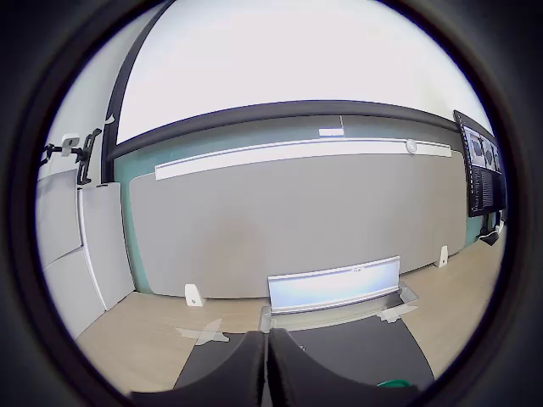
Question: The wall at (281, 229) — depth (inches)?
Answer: 19 in

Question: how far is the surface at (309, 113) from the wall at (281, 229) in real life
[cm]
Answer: 25 cm

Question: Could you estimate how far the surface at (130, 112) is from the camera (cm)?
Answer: 46 cm

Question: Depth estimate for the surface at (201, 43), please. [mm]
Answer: 428 mm

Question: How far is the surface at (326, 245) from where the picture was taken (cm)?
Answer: 49 cm

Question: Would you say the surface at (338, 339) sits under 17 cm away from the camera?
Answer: no

